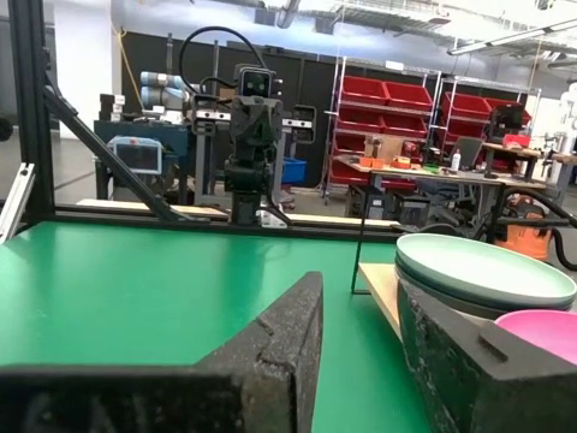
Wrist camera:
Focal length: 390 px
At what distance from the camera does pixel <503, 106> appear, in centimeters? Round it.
It's 353 cm away.
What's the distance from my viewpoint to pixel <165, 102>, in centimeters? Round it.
It's roughly 242 cm from the lens.
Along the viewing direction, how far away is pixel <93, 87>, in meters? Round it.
Estimated at 3.87 m.
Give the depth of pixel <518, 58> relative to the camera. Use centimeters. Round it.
Roughly 450 cm.
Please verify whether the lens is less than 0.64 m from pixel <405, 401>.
Yes
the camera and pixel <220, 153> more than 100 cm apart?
Yes
